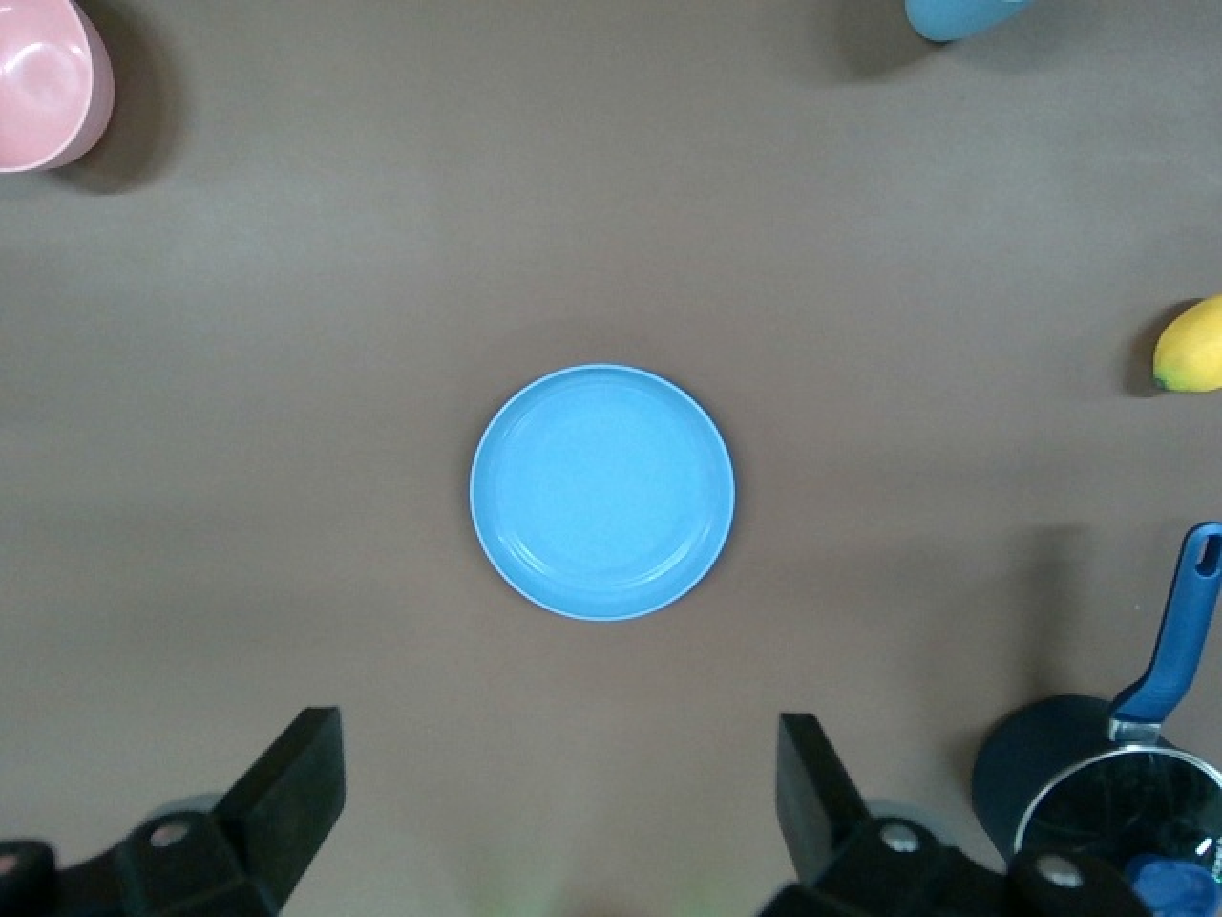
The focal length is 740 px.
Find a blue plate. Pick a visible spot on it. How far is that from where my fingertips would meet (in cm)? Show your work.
Where the fingertips would meet: pixel (567, 730), depth ~ 16.4 cm
Blue plate: pixel (602, 493), depth ~ 57.3 cm
Forward = object depth - fingertip depth = 57.3 - 16.4 = 40.9 cm
Right of the fingertips ~ 0.0 cm
Down from the fingertips ~ -3.5 cm
Distance = sqrt(forward**2 + right**2 + down**2) = sqrt(40.9**2 + 0.0**2 + (-3.5)**2) = 41.0 cm
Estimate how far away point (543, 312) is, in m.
0.554
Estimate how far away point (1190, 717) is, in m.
0.594
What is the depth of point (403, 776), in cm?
63.6
